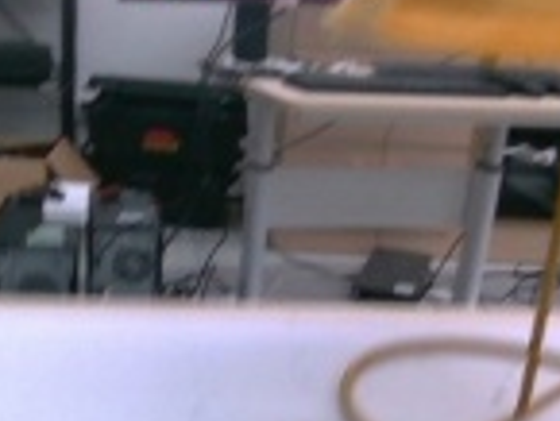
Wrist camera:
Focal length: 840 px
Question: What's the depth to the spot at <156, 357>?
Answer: 0.42m.

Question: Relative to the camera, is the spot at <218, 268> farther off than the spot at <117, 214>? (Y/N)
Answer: Y

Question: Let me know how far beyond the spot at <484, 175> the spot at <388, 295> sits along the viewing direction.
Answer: 0.39m more distance.

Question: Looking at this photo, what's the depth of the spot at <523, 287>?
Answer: I'd say 2.79m.

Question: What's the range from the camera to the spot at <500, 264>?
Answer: I'd say 2.96m.

